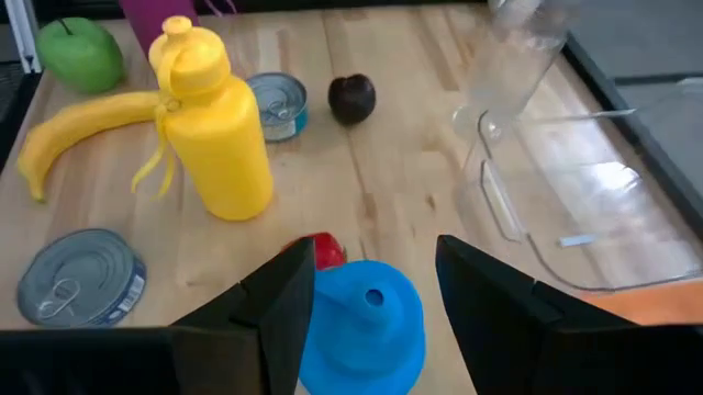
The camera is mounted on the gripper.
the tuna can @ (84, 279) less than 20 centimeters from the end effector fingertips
nope
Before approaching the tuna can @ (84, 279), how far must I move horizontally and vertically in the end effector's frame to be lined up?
left by 23.2 centimeters, down by 11.3 centimeters
